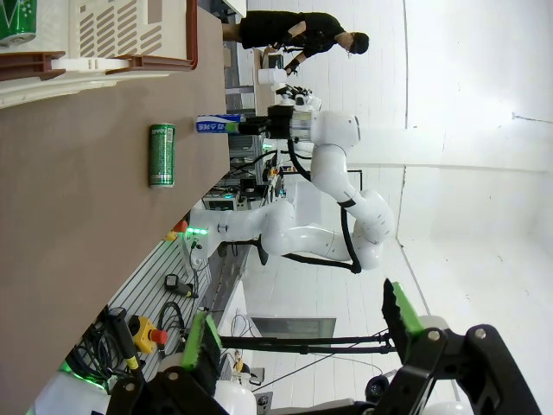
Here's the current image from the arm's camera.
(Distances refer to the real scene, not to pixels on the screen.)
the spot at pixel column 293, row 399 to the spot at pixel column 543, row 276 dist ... 3.57 meters
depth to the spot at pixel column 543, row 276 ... 3.02 meters
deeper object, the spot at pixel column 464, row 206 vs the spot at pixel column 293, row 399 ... the spot at pixel column 464, row 206
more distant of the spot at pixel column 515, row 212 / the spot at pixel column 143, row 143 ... the spot at pixel column 515, row 212
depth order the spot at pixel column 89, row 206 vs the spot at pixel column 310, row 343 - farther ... the spot at pixel column 310, row 343
